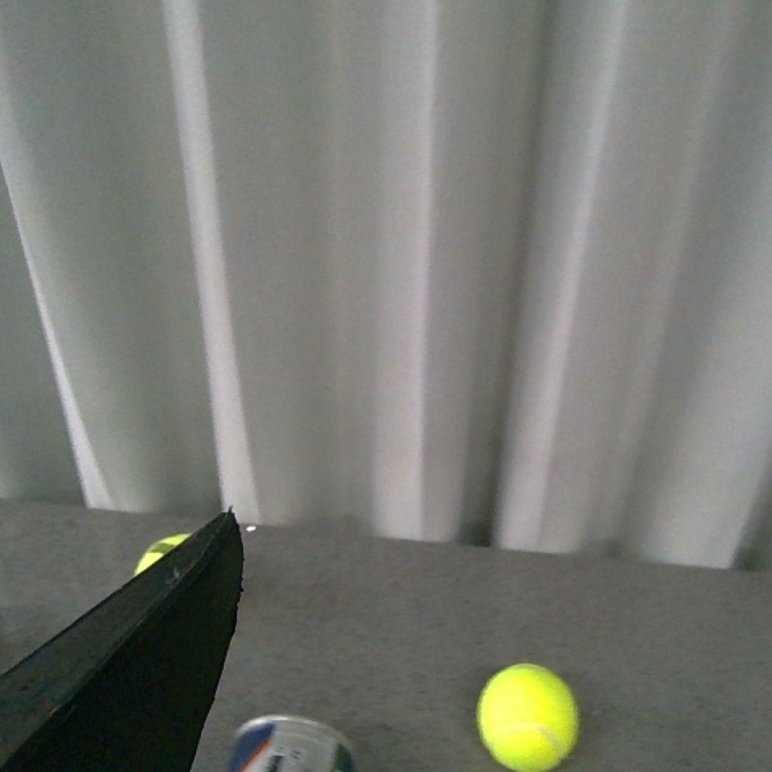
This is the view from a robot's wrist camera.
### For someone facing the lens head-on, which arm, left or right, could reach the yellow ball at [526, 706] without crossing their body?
left

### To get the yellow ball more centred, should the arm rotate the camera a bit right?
yes

